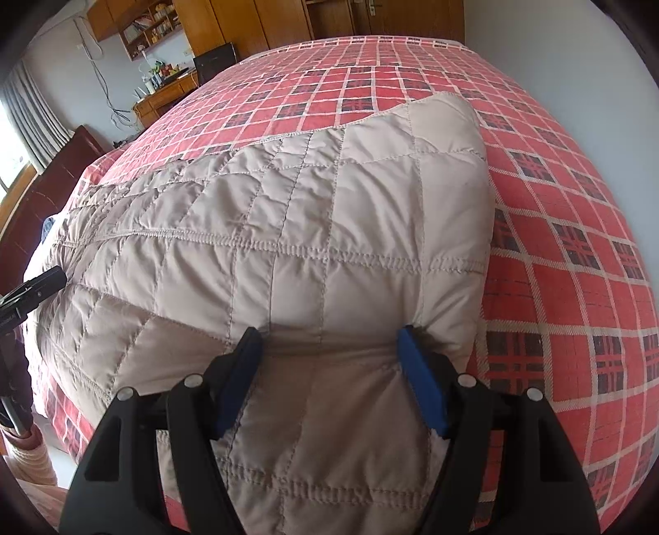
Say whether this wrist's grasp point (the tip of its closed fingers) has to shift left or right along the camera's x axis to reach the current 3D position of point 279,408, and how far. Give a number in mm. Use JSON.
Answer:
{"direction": "left", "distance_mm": 24}

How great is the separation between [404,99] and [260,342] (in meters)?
0.34

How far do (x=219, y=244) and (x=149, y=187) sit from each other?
15.4 cm

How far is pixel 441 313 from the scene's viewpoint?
106 millimetres

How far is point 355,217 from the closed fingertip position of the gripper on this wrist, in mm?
66

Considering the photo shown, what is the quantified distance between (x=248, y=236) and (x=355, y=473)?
0.13 metres

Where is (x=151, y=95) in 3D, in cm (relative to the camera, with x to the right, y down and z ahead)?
(-199.0, -194.5, 175.0)

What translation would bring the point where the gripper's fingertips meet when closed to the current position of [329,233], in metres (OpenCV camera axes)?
(-0.002, -0.056, 0.001)

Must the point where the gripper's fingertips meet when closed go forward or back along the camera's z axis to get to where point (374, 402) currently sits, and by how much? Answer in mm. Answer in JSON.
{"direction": "back", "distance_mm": 30}

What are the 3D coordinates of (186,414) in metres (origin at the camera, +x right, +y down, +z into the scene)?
(-0.041, 0.041, 0.055)

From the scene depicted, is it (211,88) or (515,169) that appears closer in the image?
(515,169)

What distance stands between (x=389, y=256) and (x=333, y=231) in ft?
0.10

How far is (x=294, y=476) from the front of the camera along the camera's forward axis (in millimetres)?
80

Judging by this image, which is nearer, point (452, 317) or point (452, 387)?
point (452, 387)

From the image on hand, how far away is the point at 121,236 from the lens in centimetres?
16.2

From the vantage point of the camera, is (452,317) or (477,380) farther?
(452,317)

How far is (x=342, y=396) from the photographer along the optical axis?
0.10 meters

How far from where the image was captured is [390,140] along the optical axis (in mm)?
150

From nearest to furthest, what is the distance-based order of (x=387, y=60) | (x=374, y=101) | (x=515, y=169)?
(x=515, y=169) < (x=374, y=101) < (x=387, y=60)

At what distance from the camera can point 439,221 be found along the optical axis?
11.7cm

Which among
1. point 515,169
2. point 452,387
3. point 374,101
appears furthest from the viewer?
point 374,101

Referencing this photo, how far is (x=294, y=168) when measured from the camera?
16.7cm

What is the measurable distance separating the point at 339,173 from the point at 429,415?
5.48 inches

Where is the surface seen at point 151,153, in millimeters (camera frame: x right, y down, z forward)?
(-356, -233, 368)

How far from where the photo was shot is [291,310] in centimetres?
12.0

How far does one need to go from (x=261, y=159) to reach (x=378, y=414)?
0.621 ft

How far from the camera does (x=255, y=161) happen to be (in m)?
0.18
